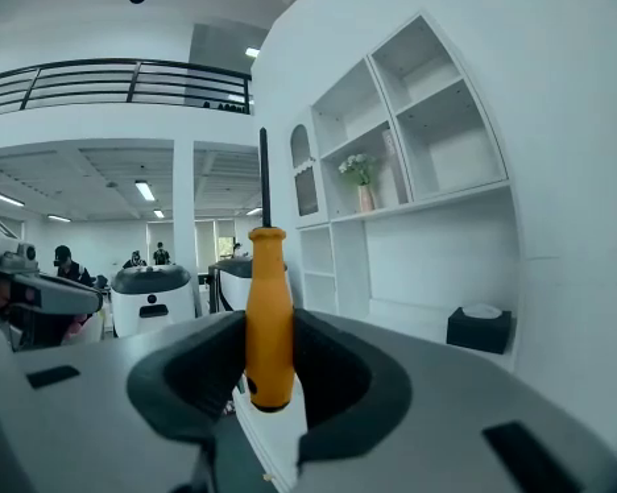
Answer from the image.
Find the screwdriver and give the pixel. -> (x=269, y=330)
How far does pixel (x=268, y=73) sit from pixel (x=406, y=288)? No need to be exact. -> That's roughly 8 ft.
